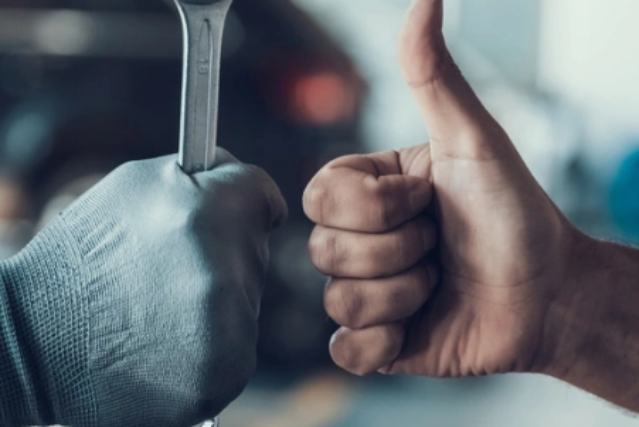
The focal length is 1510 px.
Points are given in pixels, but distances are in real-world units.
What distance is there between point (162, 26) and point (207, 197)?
5.25 metres

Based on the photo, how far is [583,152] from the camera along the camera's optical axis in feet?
48.6

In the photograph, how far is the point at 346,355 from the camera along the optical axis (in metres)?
1.35

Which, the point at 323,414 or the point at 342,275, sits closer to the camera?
the point at 342,275

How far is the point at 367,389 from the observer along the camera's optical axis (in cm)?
656

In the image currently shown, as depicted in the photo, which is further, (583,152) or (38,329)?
(583,152)

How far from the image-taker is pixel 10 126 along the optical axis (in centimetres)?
634

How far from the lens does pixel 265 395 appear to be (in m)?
6.29

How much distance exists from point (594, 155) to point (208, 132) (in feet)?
46.9

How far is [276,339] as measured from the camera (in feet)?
21.5

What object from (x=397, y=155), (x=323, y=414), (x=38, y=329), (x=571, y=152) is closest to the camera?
(x=38, y=329)

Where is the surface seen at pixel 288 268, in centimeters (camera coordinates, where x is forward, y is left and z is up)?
(631, 13, -23)

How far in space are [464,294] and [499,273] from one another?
0.05 m

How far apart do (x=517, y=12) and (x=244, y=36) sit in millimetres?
10028

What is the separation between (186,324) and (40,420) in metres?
0.15

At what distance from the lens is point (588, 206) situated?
1433 cm

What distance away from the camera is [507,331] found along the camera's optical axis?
1371 millimetres

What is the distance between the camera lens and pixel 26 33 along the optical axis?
20.7ft

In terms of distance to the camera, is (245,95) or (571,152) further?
(571,152)

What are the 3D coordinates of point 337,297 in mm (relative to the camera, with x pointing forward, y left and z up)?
(1314, -16, -73)

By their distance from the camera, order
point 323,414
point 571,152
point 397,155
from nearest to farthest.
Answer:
point 397,155 < point 323,414 < point 571,152

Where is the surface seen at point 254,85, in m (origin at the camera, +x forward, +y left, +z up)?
(6.11, 0.26, 0.51)

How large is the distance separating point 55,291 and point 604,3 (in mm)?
14605
